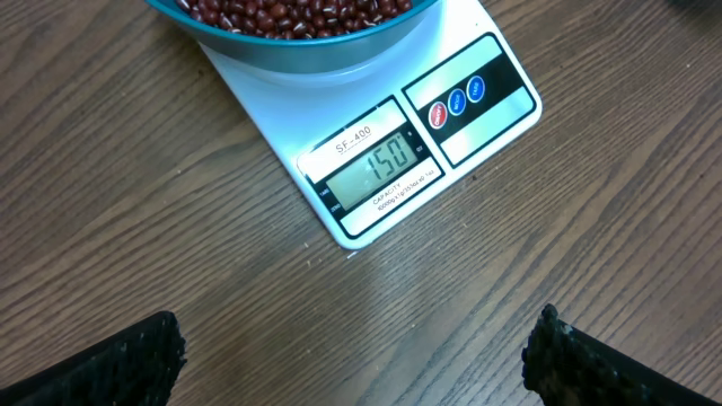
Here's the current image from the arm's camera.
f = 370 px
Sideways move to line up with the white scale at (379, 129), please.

Right 0.01 meters.

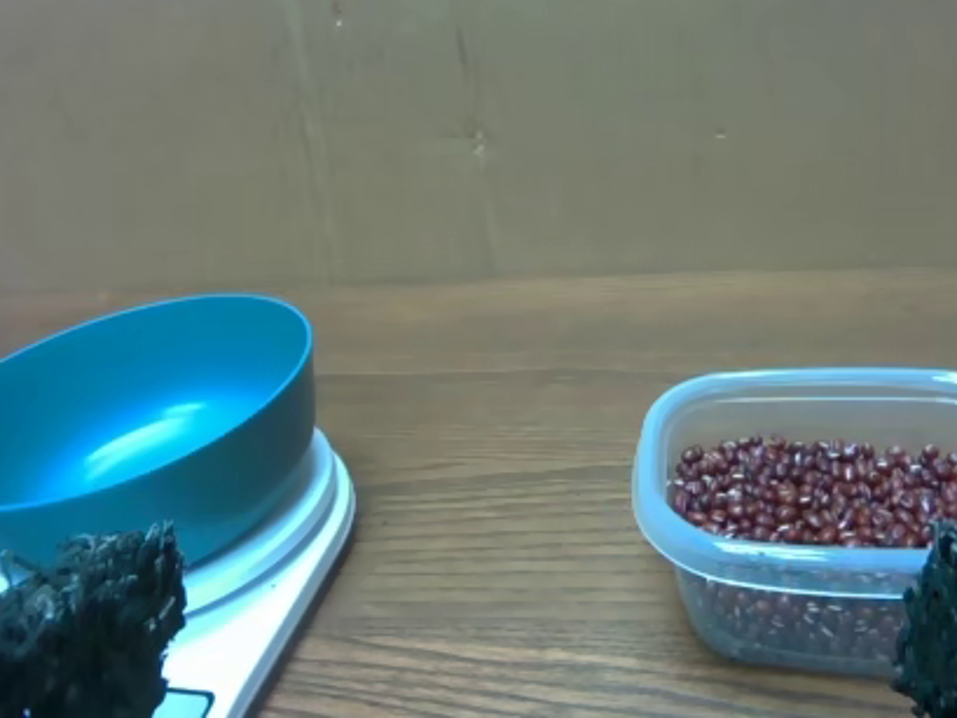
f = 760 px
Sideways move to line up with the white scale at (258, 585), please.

Left 0.13 meters.

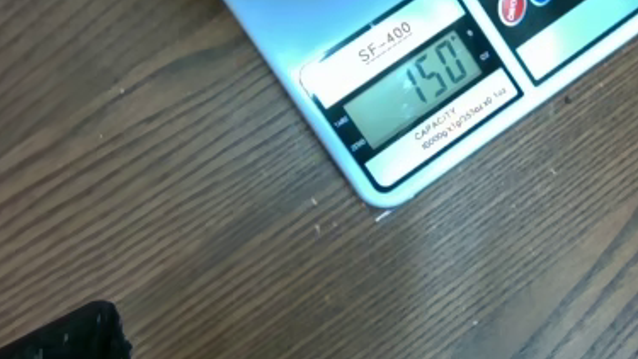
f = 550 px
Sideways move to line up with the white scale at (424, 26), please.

Right 0.01 meters.

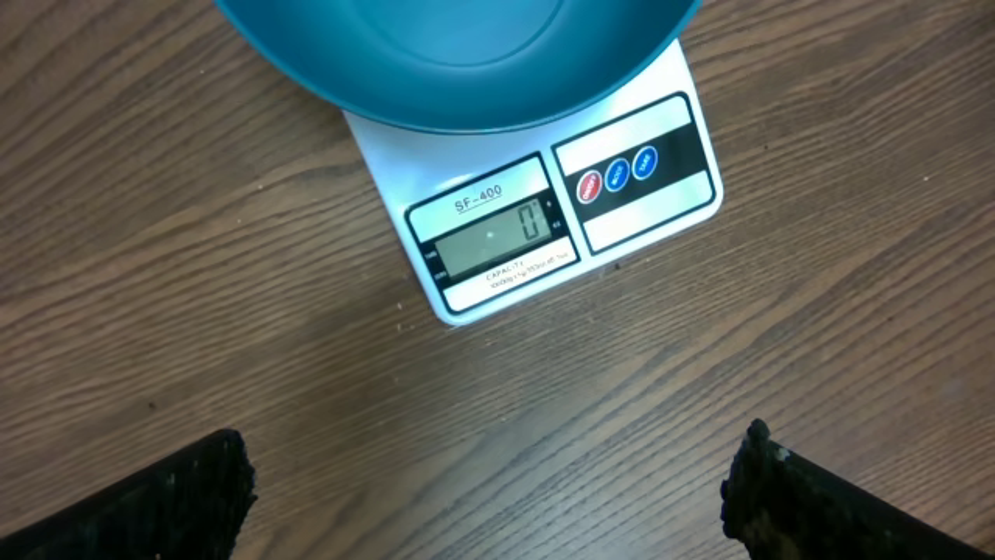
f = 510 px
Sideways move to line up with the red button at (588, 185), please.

Right 0.04 meters.

